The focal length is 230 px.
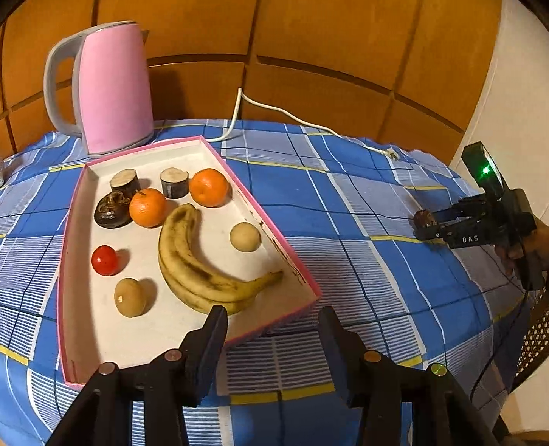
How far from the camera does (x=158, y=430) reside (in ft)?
0.12

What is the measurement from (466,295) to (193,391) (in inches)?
12.83

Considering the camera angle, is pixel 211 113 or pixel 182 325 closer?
pixel 182 325

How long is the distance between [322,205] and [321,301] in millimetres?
150

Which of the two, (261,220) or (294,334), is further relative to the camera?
(261,220)

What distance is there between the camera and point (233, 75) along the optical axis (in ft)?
1.47

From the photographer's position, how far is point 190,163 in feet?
1.04

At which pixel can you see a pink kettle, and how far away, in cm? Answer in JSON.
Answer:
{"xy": [113, 88], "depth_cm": 25.2}

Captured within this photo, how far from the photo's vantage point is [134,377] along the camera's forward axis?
2.27 inches

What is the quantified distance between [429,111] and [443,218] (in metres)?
0.50

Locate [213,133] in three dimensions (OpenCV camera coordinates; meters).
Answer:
(-0.117, -0.178, 0.421)

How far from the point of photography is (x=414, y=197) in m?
0.40

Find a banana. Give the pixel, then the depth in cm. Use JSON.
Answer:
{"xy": [198, 266], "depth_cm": 16.0}

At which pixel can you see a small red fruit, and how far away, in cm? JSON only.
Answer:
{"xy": [104, 260], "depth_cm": 15.2}

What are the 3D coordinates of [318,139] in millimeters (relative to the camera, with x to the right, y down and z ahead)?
(97, -186, 485)

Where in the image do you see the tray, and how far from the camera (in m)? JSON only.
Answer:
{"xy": [75, 198], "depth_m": 0.195}

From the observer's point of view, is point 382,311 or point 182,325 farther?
point 382,311

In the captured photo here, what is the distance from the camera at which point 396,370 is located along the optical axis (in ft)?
0.19

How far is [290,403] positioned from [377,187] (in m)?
0.37

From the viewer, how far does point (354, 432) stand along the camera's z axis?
0.345 ft

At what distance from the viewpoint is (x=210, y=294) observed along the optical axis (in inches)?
5.81
